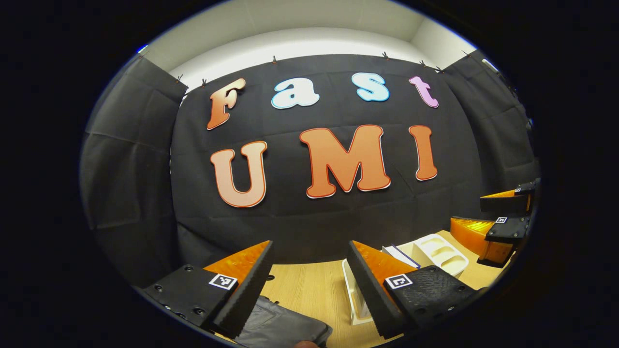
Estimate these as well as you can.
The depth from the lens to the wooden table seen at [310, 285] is 0.390 meters.
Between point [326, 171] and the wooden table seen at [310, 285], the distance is 0.469 meters.
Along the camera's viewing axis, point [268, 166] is 0.606 meters out.
